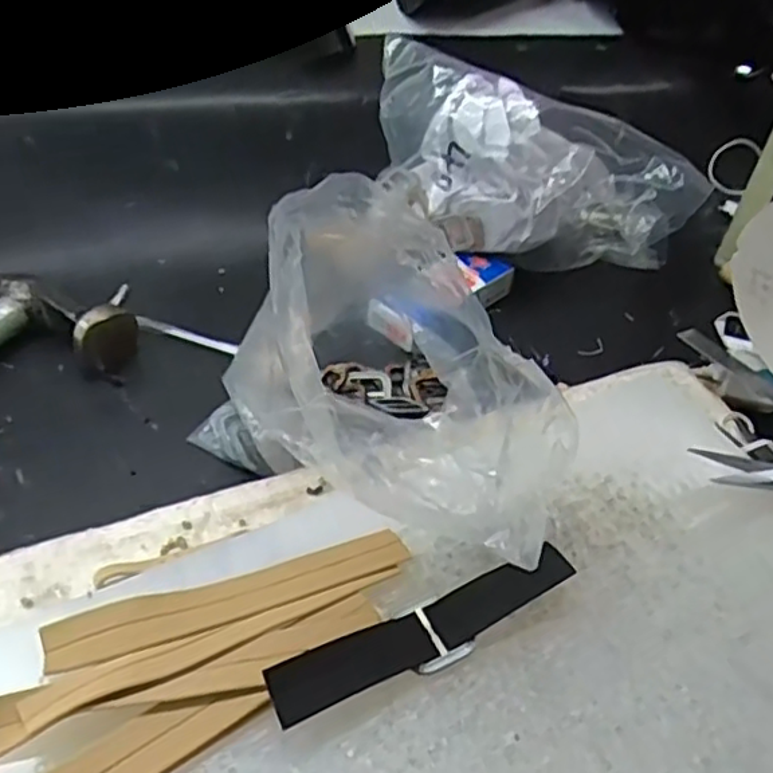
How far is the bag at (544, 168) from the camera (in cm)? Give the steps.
Endpoints: (383, 68), (710, 196)
Real span ≈ 24.7 cm
Span in the image = sqrt((710 - 383)^2 + (196 - 68)^2) = 351 px
Focal length ≈ 760 px
Depth = focal length * real span / span in the image = 760 * 24.7 / 351 = 53.5 cm
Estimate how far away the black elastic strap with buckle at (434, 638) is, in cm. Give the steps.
Endpoints: (272, 702), (573, 566)
Real span ≈ 12.2 cm
Span in the image = sqrt((573 - 272)^2 + (702 - 566)^2) = 330 px
Depth = focal length * real span / span in the image = 760 * 12.2 / 330 = 28.1 cm
